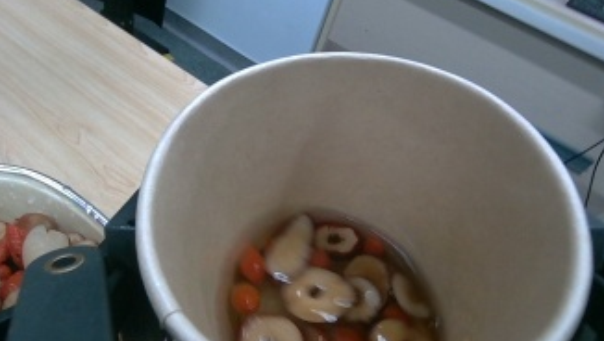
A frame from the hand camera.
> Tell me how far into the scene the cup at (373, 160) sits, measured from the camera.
About 120 mm
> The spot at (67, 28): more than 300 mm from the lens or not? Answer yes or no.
Yes
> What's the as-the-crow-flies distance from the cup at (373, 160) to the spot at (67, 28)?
About 543 mm
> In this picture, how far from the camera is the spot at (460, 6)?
About 1252 mm
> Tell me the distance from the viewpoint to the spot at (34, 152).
About 351 mm
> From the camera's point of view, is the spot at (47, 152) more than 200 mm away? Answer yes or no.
Yes
